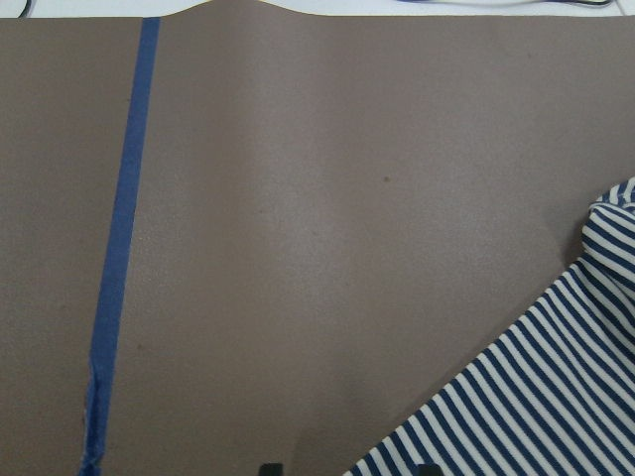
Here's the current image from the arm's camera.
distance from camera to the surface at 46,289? Looks like 7.6 in.
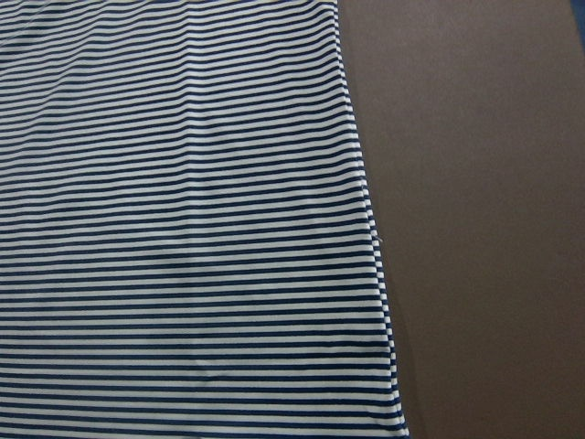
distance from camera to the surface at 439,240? Looks like 9.7 in.
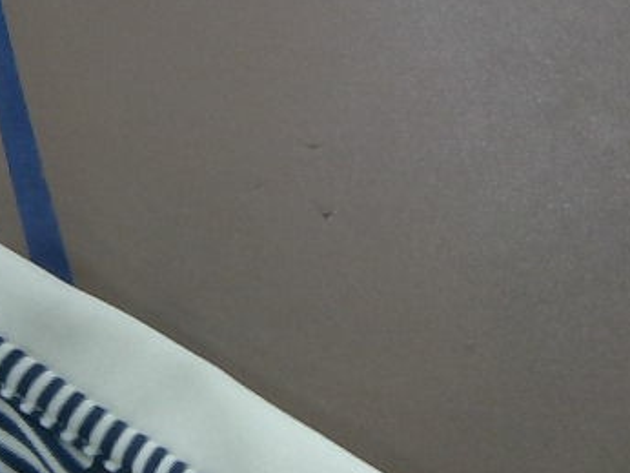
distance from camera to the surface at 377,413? Looks like 7.7 in.
